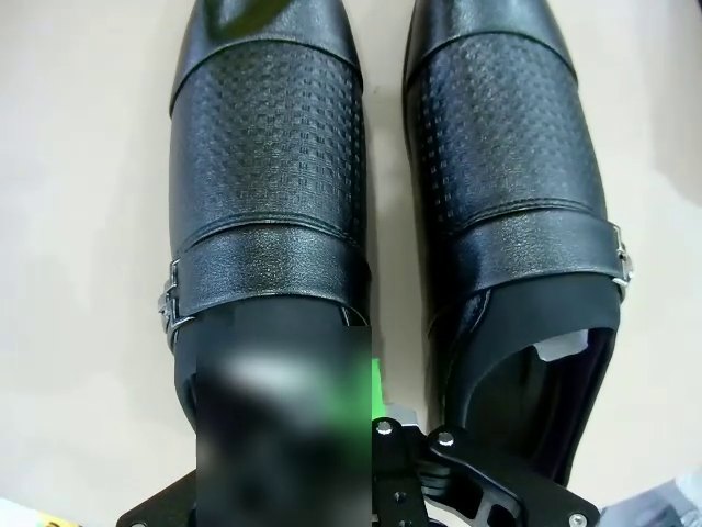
1. In this picture, how far from the camera is the surface at x=524, y=499? I need it in millimeters. Number only.
73
2. distance camera the surface at x=610, y=239
I need it in millimeters. Number only.
118
3. How far are the surface at x=618, y=383 and the surface at x=524, y=499 from each other? I need it in millimeters. Number only.
221
4. What's the z-distance of the surface at x=26, y=198 from the camera? I need it in millimeters. Number only.
183
5. What's the z-distance of the surface at x=226, y=186 from the camera? I need it in millimeters. Number only.
122
6. The surface at x=388, y=145 is how far from the camera? I need it in millimeters. Number only.
185
7. Less than 230 millimeters from the camera: is that where the surface at x=328, y=192 is? (yes/no)
Yes.
